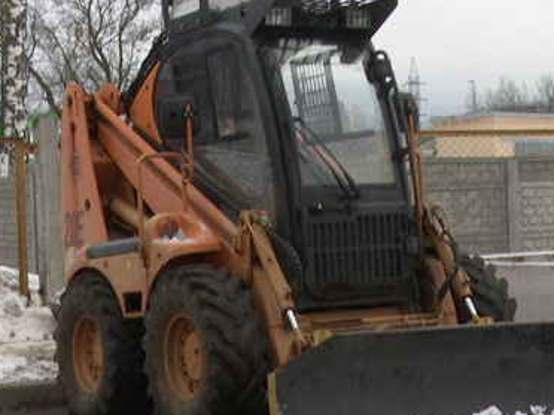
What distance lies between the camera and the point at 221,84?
9.39 metres

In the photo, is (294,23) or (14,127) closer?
(294,23)

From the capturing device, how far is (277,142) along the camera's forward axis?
8.80 metres

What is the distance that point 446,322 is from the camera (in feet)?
29.5

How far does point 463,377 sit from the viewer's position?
7992 mm

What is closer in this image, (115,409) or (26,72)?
(115,409)

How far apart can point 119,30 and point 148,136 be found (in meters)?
33.7

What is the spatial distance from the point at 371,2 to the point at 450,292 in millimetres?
2127

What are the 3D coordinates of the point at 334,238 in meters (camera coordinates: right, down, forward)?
(0.38, 0.21, 8.81)

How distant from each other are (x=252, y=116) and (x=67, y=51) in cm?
3599

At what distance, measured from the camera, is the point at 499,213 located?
55.8ft

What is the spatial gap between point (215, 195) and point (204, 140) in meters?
0.44

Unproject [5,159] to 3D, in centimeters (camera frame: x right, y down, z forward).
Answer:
(-315, -55, 1564)

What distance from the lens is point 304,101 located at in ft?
29.9

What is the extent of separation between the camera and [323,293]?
8.78 metres

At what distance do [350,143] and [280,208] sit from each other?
755mm

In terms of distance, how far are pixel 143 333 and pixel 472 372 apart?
2.78 metres

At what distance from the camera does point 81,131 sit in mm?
10696

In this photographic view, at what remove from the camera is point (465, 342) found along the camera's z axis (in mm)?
8026

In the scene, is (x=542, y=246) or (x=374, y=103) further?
(x=542, y=246)

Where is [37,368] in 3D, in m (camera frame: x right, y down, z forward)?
(-2.19, 1.48, 12.30)
